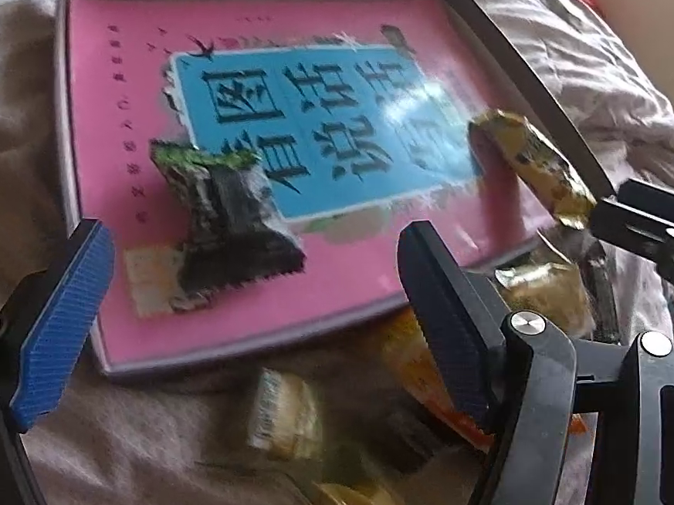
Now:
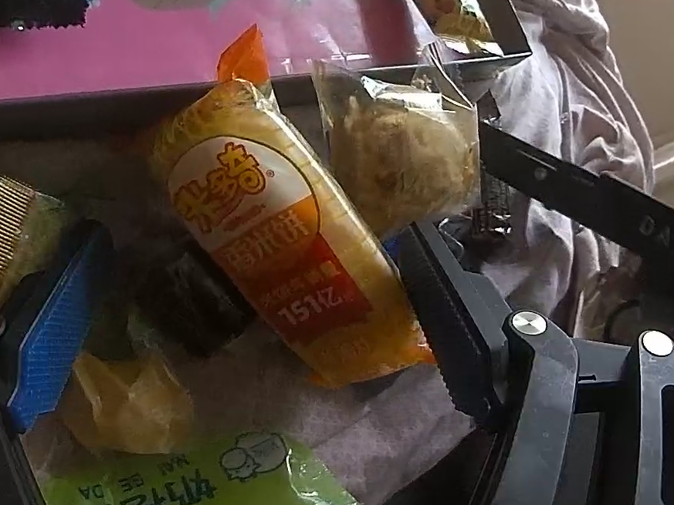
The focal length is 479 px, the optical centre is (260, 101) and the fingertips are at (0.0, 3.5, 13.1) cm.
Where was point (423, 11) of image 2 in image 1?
[542, 199]
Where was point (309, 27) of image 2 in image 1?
[448, 228]
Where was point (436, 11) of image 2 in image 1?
[553, 198]
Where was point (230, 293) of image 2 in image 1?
[434, 428]
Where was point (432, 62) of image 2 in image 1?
[539, 236]
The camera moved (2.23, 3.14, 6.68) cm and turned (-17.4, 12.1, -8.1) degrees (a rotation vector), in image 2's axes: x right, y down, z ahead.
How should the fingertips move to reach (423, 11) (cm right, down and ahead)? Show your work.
Match in image 1: (542, 199)
Lens distortion: too large to triangulate
Estimated depth ≈ 20.3 cm
Right of the camera ≈ 7.3 cm
Down from the camera ≈ -4.1 cm
Offset = (right, down, depth) - fingertips = (7.3, -4.1, 20.3) - (0.0, 3.5, 13.1) = (7.3, -7.6, 7.2) cm
Between the fingers? no
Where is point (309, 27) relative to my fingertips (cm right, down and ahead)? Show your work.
Match in image 1: (448, 228)
Lens distortion: too large to triangulate
Estimated depth ≈ 18.7 cm
Right of the camera = (x - centre x) * depth / focal length = (309 - 260) * 18.7 / 479 = 1.9 cm
Down from the camera = (y - centre y) * depth / focal length = (27 - 101) * 18.7 / 479 = -2.9 cm
Offset = (right, down, depth) - fingertips = (1.9, -2.9, 18.7) - (0.0, 3.5, 13.1) = (1.9, -6.4, 5.6) cm
Between the fingers? no
